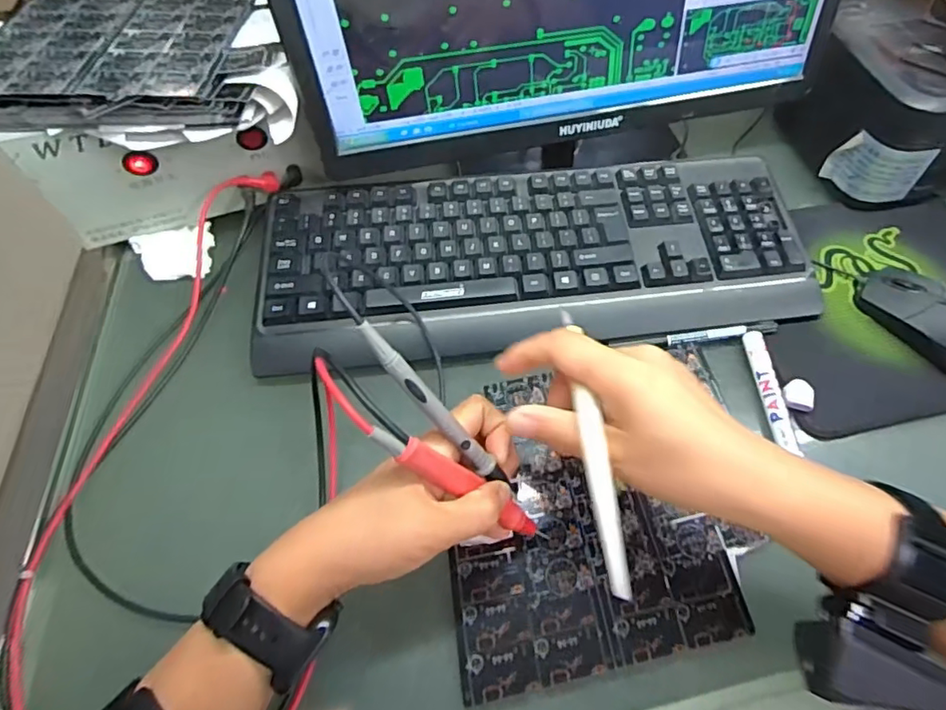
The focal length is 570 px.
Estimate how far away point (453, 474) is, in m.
0.310
